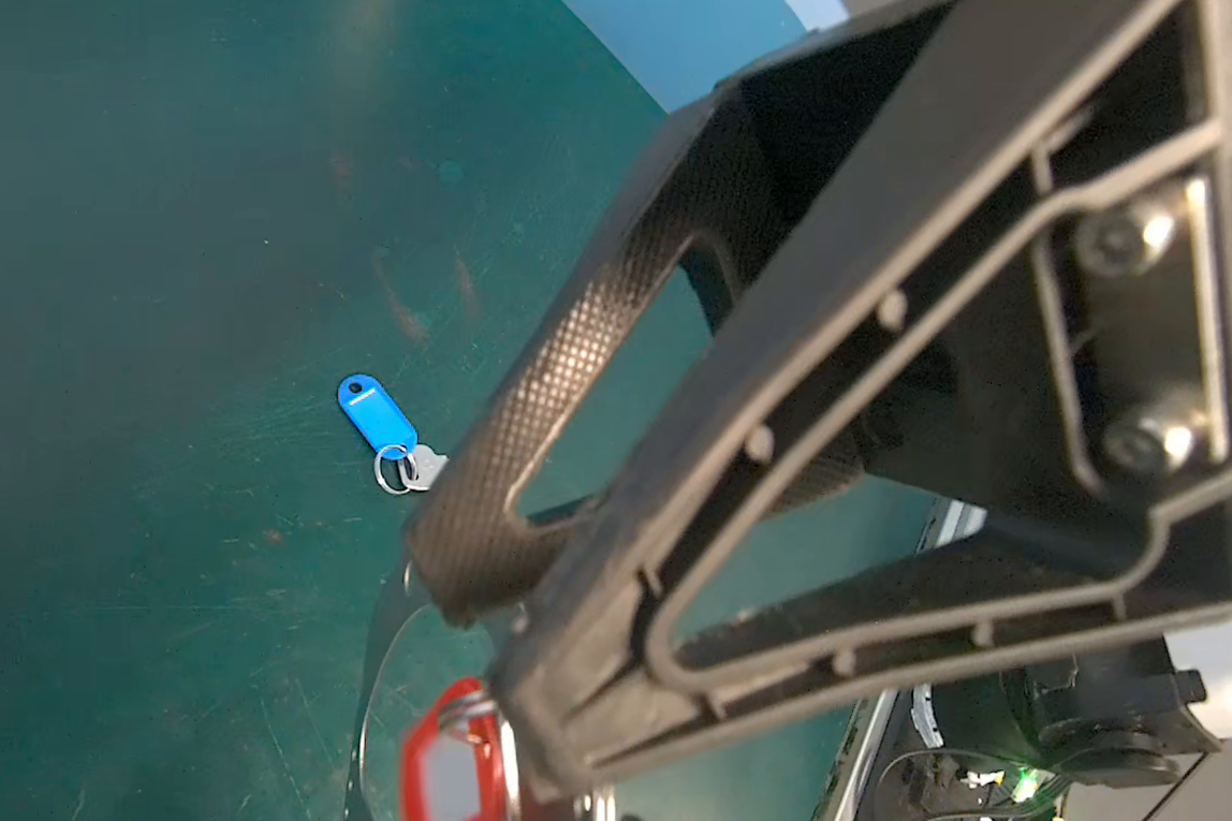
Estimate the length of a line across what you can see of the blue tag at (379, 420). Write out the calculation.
Real size ≈ 4.9 cm
Endpoints: (347, 377), (406, 455)
Size in the image = sqrt((406 - 347)^2 + (455 - 377)^2) = 98 px
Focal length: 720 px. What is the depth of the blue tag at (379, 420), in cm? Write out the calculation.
Depth = focal length * real size / size in the image = 720 * 4.9 / 98 = 36.0 cm
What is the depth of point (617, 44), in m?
0.62
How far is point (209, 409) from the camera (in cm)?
32.2
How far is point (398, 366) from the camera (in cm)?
37.6
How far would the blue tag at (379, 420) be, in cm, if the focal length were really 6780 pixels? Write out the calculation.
Depth = focal length * real size / size in the image = 6780 * 4.9 / 98 = 339.0 cm
